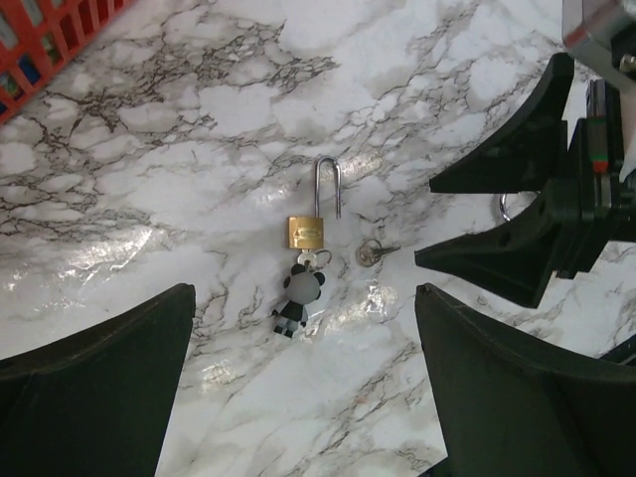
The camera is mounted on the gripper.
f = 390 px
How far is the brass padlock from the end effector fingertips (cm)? That's about 16.8 cm.
